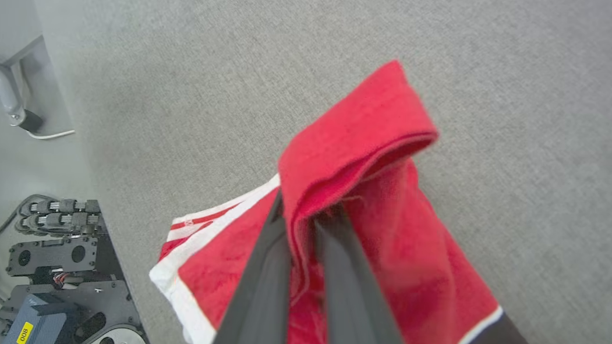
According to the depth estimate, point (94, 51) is 27.7 cm from the camera.
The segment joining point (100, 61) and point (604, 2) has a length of 44.7 cm.
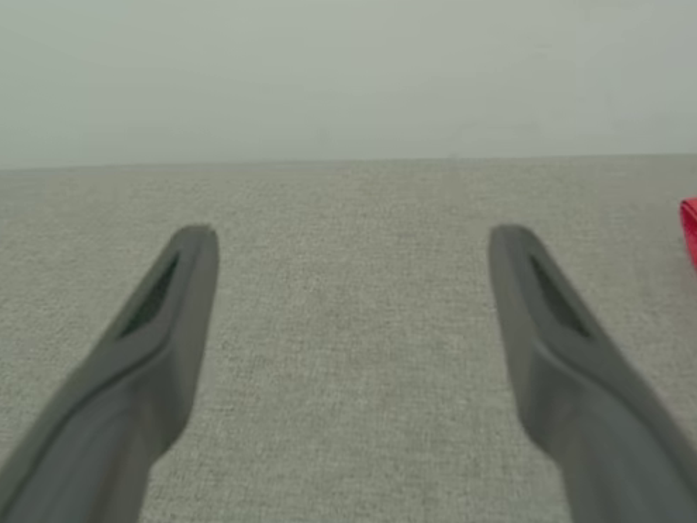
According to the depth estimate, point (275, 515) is 24.4 cm from the camera.
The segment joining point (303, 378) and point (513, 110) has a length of 44.3 cm.
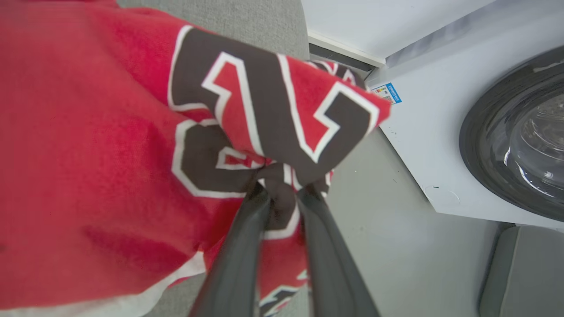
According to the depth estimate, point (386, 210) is 63.6 cm from the camera.
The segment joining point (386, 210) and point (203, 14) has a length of 66.4 cm.
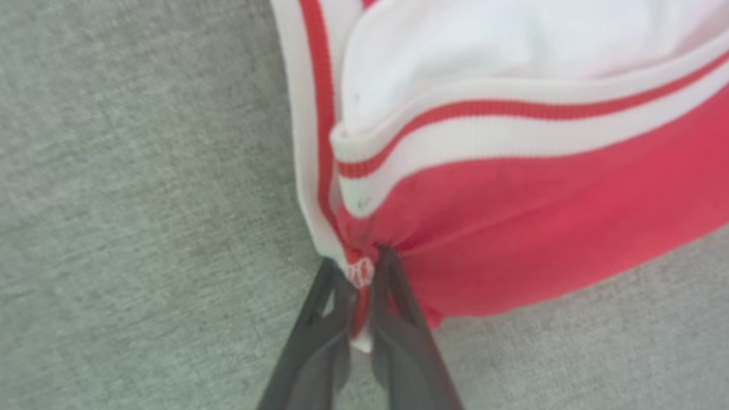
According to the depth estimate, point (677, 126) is 9.7 cm from the camera.
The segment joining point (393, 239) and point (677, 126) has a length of 7.2 cm.
